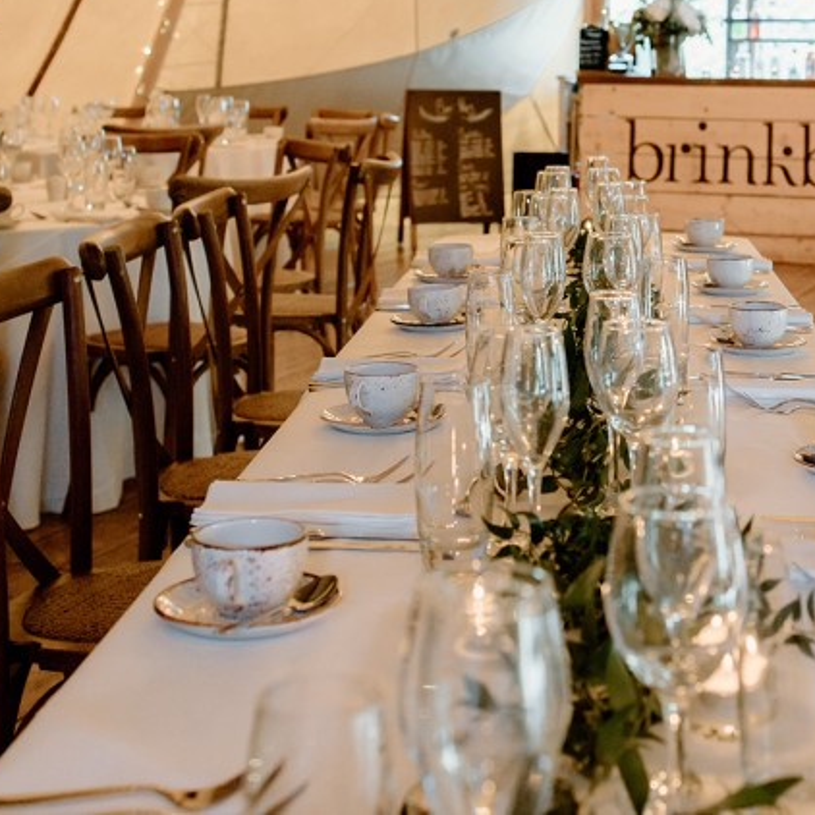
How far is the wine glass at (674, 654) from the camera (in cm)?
99.8
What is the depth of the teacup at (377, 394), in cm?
225.6
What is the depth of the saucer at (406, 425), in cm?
225.6
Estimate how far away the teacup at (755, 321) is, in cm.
281.8
